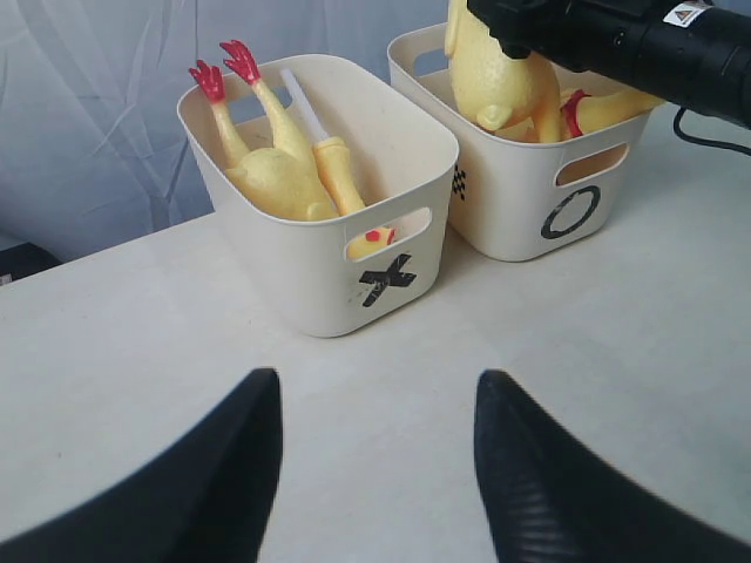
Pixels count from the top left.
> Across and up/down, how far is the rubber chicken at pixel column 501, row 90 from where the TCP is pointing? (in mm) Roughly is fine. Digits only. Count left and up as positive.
-99, 32
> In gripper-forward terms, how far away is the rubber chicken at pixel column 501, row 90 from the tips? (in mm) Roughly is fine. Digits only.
380
